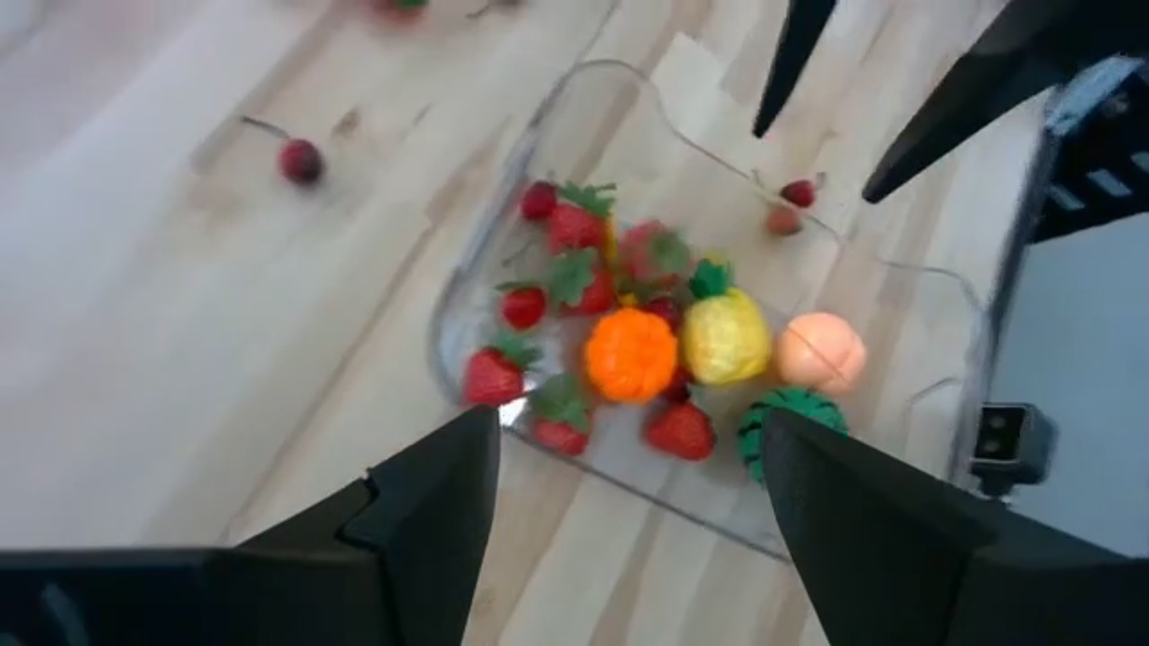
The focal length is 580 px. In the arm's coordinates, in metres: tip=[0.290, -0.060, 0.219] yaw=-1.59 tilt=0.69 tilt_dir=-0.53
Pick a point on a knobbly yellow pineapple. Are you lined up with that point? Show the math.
Knobbly yellow pineapple: pixel (724, 323)
Going straight down, the gripper lands at: (447, 458)
Offset right in the image ~ 0.139 m
Offset up in the image ~ 0.072 m
Image right, in the arm's axes = (cos(yaw), sin(yaw)) = (cos(-1.59), sin(-1.59)) = (-0.019, -1.000)
Image up, in the arm's axes = (-sin(yaw), cos(yaw)) = (1.000, -0.019)
Move = offset right * image right + offset up * image up = 0.139 * (-0.019, -1.000) + 0.072 * (1.000, -0.019) = (0.069, -0.140) m
New position = tip + move = (0.290, -0.060) + (0.069, -0.140) = (0.359, -0.200) m
Length of the move = sqrt(0.069**2 + (-0.140)**2) = 0.156 m
Lined up (within 0.02 m)? 0.156 >= 0.02, so no
